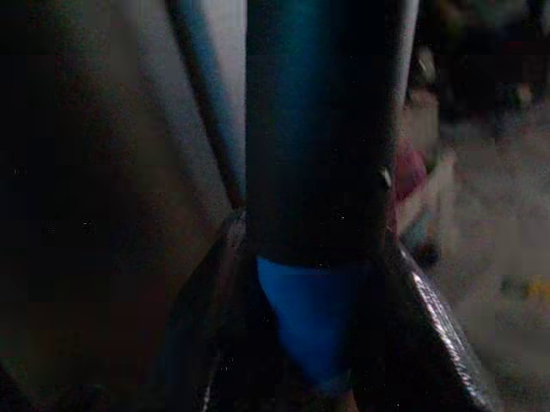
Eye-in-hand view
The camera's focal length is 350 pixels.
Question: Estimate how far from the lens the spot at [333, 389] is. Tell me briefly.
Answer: 6.7 centimetres or so.

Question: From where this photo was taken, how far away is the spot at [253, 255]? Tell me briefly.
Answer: The depth is 6.4 centimetres.

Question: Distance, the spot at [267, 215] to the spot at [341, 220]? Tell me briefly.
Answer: Just about 1.2 centimetres.

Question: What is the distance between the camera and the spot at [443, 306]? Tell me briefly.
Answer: The depth is 7.3 centimetres.

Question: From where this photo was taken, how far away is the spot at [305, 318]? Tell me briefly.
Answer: Close to 6.2 centimetres.

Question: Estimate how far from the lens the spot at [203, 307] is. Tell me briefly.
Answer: The depth is 5.9 centimetres.

